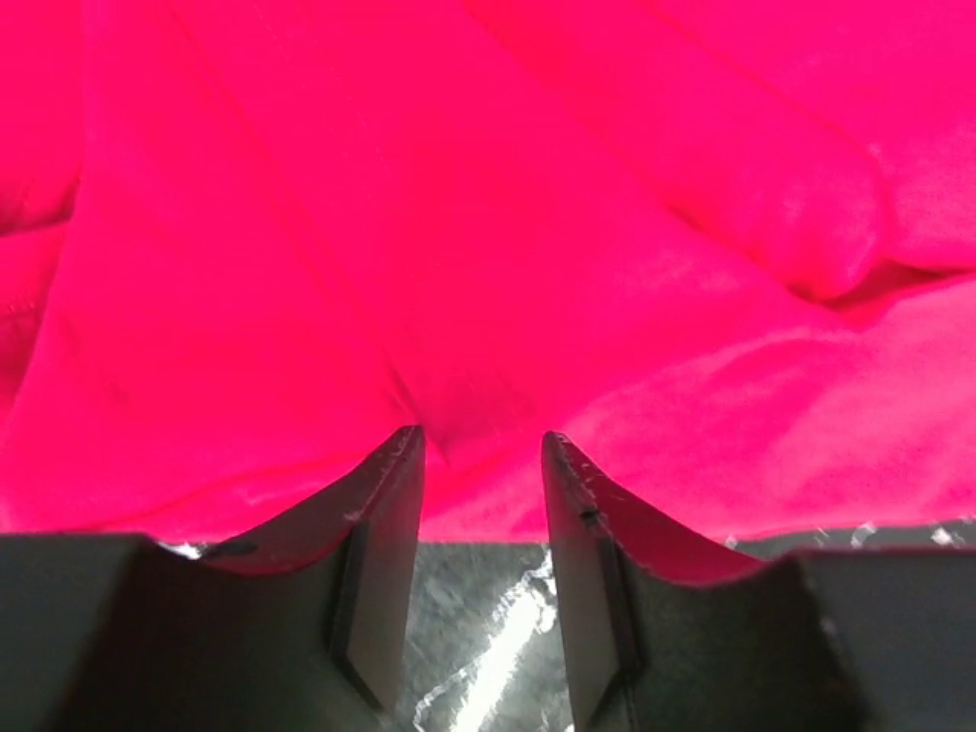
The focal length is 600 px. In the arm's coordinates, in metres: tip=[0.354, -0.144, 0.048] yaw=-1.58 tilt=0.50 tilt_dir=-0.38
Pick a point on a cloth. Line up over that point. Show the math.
Cloth: pixel (665, 232)
Going straight down, the gripper lands at: (472, 418)
Error right in the picture ≈ 0.053 m
Error up in the picture ≈ 0.048 m
Picture right, in the arm's axes = (cos(yaw), sin(yaw)) = (cos(-1.58), sin(-1.58)) = (-0.009, -1.000)
Picture up, in the arm's axes = (-sin(yaw), cos(yaw)) = (1.000, -0.009)
Move = error right × picture right + error up × picture up = 0.053 × (-0.009, -1.000) + 0.048 × (1.000, -0.009) = (0.048, -0.053) m
Target = tip + move = (0.354, -0.144) + (0.048, -0.053) = (0.402, -0.197) m
Length of the move = √(0.048² + (-0.053)²) = 0.072 m
Already lined up (within 0.02 m)? 0.072 ≥ 0.02, so no
